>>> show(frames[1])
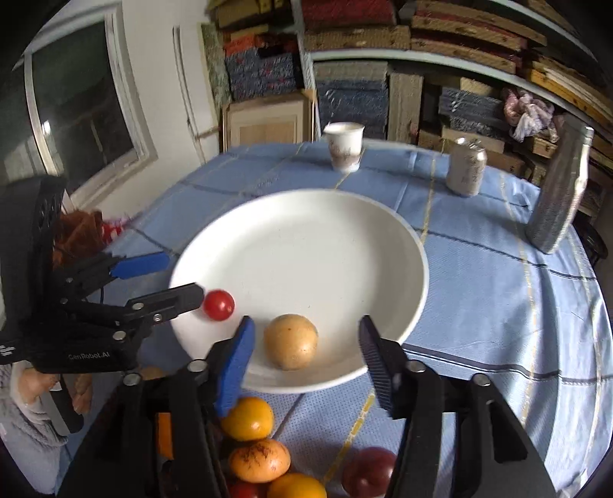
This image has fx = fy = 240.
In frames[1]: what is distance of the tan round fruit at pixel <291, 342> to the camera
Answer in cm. 16 cm
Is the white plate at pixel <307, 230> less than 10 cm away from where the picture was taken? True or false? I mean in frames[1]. False
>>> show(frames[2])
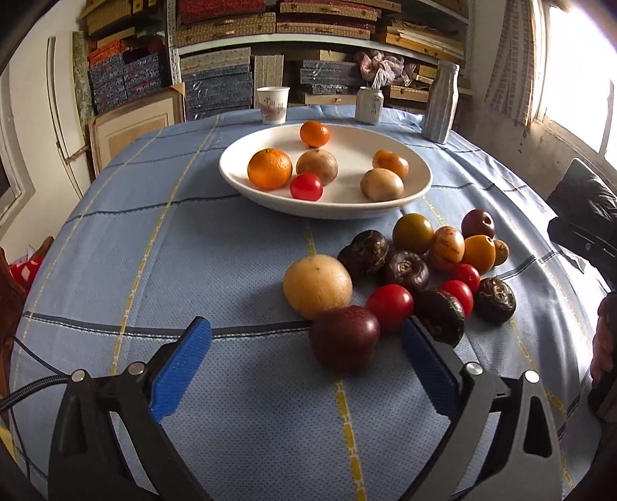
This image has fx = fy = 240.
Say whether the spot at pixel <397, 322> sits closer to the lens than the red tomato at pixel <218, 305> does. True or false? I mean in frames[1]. True
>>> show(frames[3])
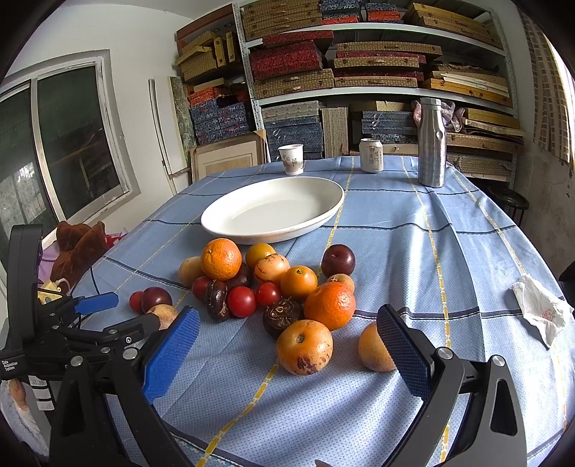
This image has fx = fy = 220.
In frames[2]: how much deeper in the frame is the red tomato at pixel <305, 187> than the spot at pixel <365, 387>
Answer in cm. 9 cm
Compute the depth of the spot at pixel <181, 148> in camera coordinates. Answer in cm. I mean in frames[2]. 38 cm
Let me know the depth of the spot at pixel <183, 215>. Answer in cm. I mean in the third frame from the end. 39 cm
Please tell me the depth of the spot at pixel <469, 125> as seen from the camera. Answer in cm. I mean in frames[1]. 81 cm
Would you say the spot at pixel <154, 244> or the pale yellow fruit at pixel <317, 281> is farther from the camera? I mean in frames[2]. The spot at pixel <154, 244>
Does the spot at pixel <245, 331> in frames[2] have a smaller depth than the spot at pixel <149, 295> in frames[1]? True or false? False
